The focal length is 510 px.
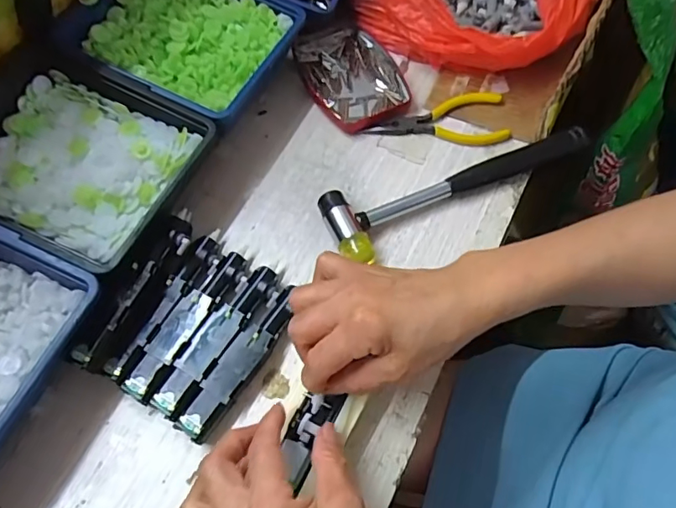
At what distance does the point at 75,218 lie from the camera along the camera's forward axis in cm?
37.8

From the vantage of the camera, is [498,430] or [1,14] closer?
[1,14]

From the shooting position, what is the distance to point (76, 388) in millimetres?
356

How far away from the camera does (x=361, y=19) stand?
503mm

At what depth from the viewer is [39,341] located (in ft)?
1.09

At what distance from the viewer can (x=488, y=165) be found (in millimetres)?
425

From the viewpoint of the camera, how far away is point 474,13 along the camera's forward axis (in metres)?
0.50

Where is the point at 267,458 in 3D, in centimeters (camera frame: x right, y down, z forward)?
(-3.6, 10.6, 26.7)

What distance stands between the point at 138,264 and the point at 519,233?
17.20 inches

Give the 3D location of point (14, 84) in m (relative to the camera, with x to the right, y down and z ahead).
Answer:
(-0.249, -0.131, 0.399)

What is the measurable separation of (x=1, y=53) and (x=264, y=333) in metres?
0.29

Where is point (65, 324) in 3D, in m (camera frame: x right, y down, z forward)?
(-0.171, 0.044, 0.325)

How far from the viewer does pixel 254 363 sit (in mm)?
342

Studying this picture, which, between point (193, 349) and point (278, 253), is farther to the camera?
point (278, 253)

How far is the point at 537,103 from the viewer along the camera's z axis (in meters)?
0.46

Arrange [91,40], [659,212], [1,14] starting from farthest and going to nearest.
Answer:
[91,40], [1,14], [659,212]

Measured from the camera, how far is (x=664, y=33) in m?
0.38

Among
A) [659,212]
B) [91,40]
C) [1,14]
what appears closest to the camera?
[659,212]

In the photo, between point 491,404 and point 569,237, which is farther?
point 491,404

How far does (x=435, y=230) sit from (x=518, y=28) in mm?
225

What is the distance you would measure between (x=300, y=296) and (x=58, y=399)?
0.611 feet

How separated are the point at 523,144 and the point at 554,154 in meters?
0.03

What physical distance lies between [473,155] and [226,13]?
251 millimetres
